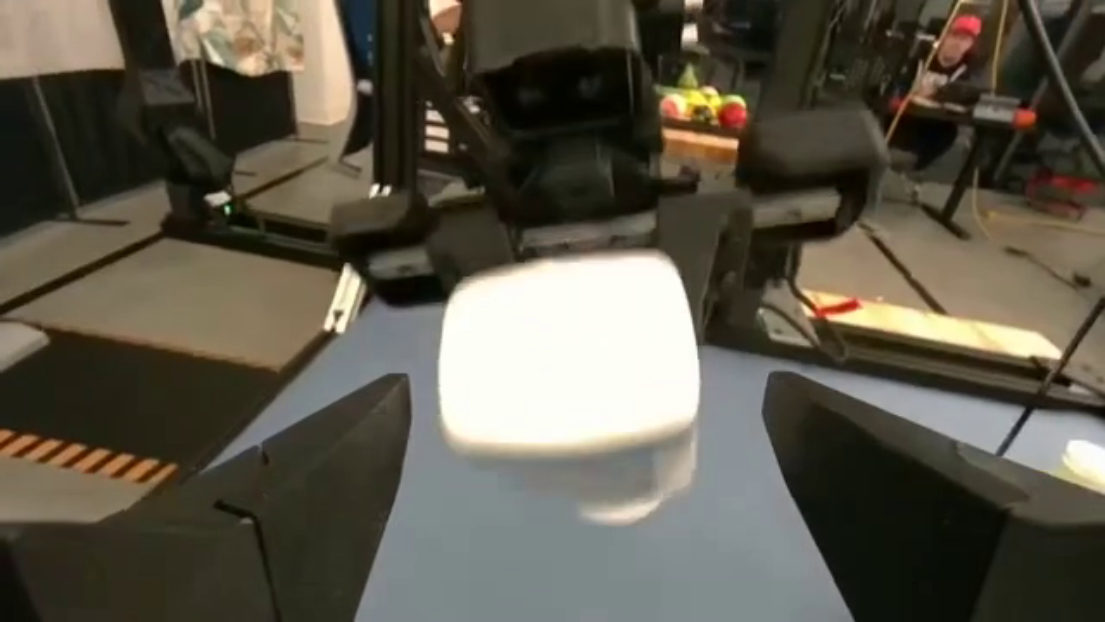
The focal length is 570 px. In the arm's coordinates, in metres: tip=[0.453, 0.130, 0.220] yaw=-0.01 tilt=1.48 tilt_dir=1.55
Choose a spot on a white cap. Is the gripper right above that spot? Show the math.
White cap: at (570, 348)
Going straight down, the gripper lands at: (603, 404)
Offset right in the picture ≈ -0.007 m
Offset up in the picture ≈ 0.010 m
Picture right, in the arm's axes = (cos(yaw), sin(yaw)) = (cos(-0.01), sin(-0.01)) = (1.000, -0.010)
Picture up, in the arm's axes = (-sin(yaw), cos(yaw)) = (0.010, 1.000)
Move = offset right × picture right + offset up × picture up = -0.007 × (1.000, -0.010) + 0.010 × (0.010, 1.000) = (-0.007, 0.010) m
Goal = tip + move = (0.453, 0.130) + (-0.007, 0.010) = (0.446, 0.140) m
Distance to move = √((-0.007)² + 0.010²) = 0.012 m
Lined up (within 0.02 m)? 0.012 < 0.02, so yes
